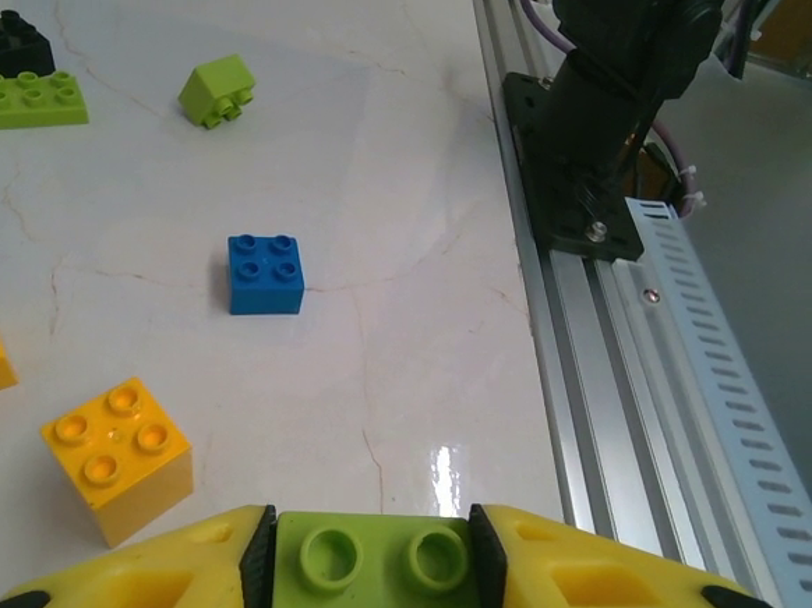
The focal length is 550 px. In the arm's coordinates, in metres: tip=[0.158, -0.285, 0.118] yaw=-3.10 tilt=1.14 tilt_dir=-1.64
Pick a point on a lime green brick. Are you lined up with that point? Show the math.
Lime green brick: at (373, 582)
Spot straight below the gripper: (375, 533)
Error right in the image ≈ -0.002 m
Error up in the image ≈ -0.010 m
Image right, in the arm's axes = (cos(yaw), sin(yaw)) = (cos(-3.10), sin(-3.10)) = (-0.999, -0.042)
Image up, in the arm's axes = (-sin(yaw), cos(yaw)) = (0.042, -0.999)
Move = error right × image right + error up × image up = -0.002 × (-0.999, -0.042) + (-0.010) × (0.042, -0.999) = (0.002, 0.010) m
Target = tip + move = (0.158, -0.285) + (0.002, 0.010) = (0.160, -0.275) m
Length of the move = √(0.002² + 0.010²) = 0.010 m
Lined up (within 0.02 m)? 0.010 < 0.02, so yes
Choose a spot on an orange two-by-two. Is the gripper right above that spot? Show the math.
Orange two-by-two: at (119, 456)
Spot straight below the gripper: (375, 533)
Error right in the image ≈ -0.061 m
Error up in the image ≈ 0.041 m
Image right, in the arm's axes = (cos(yaw), sin(yaw)) = (cos(-3.10), sin(-3.10)) = (-0.999, -0.042)
Image up, in the arm's axes = (-sin(yaw), cos(yaw)) = (0.042, -0.999)
Move = error right × image right + error up × image up = -0.061 × (-0.999, -0.042) + 0.041 × (0.042, -0.999) = (0.063, -0.038) m
Target = tip + move = (0.158, -0.285) + (0.063, -0.038) = (0.221, -0.323) m
Length of the move = √(0.063² + (-0.038)²) = 0.074 m
Lined up (within 0.02 m)? 0.074 ≥ 0.02, so no
